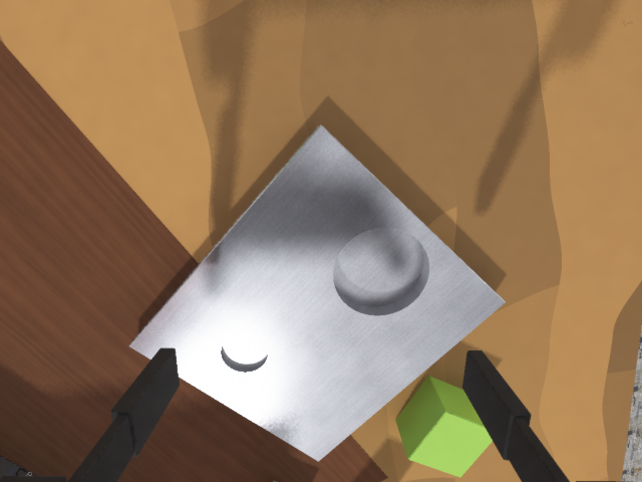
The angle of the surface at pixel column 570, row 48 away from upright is 90°.
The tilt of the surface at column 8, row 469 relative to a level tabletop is 90°.
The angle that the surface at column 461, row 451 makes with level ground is 0°.
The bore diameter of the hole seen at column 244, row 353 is 22 mm.
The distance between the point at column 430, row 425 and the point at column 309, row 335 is 74 mm.
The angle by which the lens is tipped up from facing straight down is 20°.
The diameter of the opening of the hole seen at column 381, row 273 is 43 mm.
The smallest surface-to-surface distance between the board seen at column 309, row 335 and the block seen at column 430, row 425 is 12 mm.
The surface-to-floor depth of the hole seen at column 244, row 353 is 3 mm.
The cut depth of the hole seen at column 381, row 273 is 8 mm.
